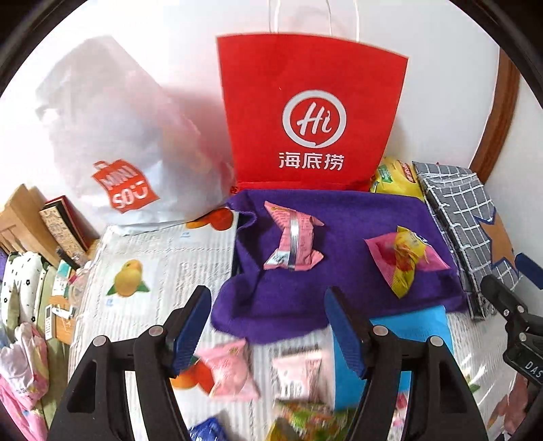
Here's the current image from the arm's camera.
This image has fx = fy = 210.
What distance is point 227,158 from the camera at?
[A] 35.9 cm
[B] 24.8 cm
[C] 11.8 cm
[D] 17.1 cm
[A]
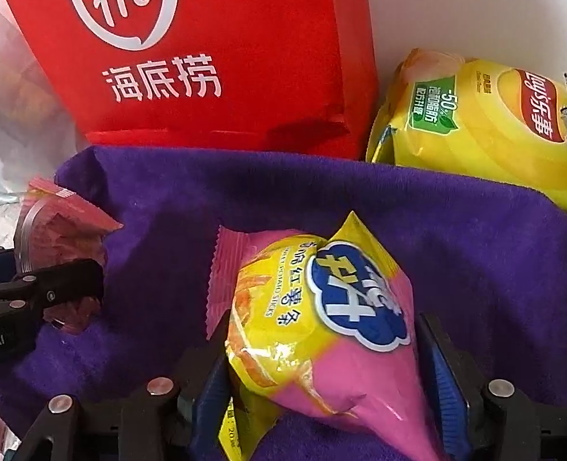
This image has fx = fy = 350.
What distance is point 177,12 from the camera at?
[A] 14.5 cm
[B] 7.5 cm
[C] 3.9 cm
[D] 28.1 cm
[A]
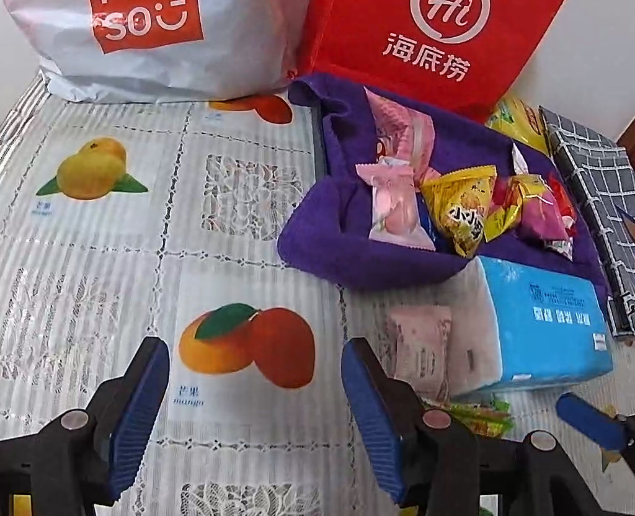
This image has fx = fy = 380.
What distance is point 568,232 from the camera at?
[A] 15.4 cm
[B] 3.5 cm
[C] 7.4 cm
[D] 32.0 cm
[D]
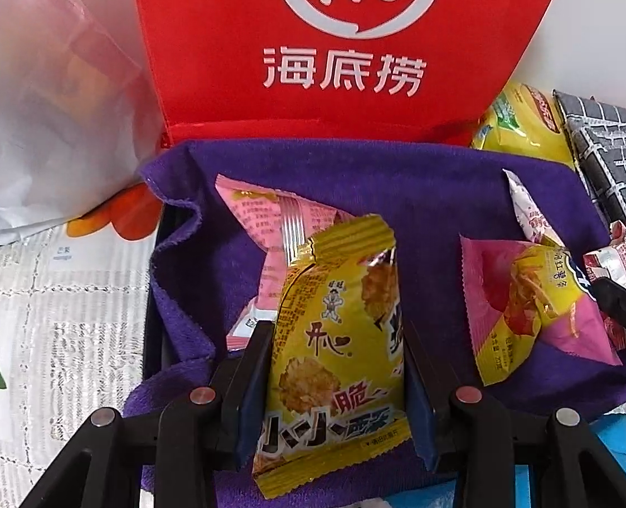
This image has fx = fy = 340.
What distance is point 492,347 from the camera at?
[A] 17.1 cm
[B] 36.1 cm
[C] 24.9 cm
[D] 11.8 cm
[A]
